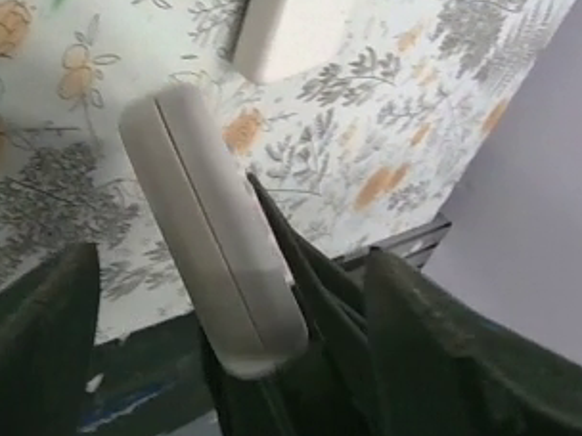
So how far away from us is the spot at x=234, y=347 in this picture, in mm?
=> 214 mm
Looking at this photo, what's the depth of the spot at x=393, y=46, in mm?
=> 412 mm
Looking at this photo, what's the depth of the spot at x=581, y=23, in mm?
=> 721 mm
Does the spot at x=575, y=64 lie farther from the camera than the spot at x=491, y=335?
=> Yes
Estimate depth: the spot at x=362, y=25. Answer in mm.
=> 365 mm
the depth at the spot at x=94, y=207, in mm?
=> 281 mm
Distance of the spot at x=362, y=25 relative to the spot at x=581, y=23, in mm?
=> 438 mm
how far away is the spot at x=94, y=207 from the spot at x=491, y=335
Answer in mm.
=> 207 mm
